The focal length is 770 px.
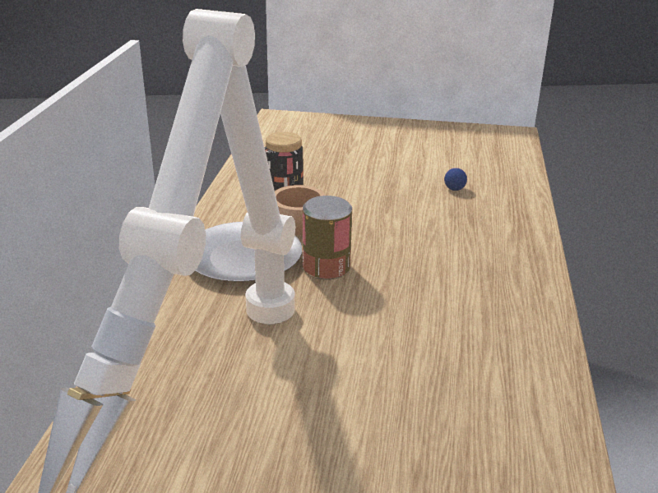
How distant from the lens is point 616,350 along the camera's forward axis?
7.036 feet

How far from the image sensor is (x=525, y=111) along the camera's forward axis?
1849 mm

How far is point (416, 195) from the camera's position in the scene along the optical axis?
1.43 meters

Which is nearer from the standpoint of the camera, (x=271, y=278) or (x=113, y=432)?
(x=113, y=432)

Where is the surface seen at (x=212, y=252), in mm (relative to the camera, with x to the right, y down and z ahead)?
(-186, 10, 1229)

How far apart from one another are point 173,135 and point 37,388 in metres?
0.92

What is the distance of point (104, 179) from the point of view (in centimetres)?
166.6

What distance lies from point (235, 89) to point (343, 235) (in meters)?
0.37

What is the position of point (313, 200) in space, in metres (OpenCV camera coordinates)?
(-0.023, -0.069, 1.157)

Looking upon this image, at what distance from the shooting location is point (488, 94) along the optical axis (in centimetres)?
184.2

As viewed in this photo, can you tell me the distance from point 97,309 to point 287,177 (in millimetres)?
589

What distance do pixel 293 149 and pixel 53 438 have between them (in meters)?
0.82

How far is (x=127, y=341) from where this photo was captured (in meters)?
0.66

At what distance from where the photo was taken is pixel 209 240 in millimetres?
1249

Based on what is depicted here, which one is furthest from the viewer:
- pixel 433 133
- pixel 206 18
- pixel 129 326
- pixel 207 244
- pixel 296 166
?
pixel 433 133

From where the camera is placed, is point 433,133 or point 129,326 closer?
point 129,326

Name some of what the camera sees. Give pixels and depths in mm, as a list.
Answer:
- can (326, 237): 1130 mm
- jar (284, 158): 1371 mm
- ball (456, 179): 1418 mm

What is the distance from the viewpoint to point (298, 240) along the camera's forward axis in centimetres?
124.1
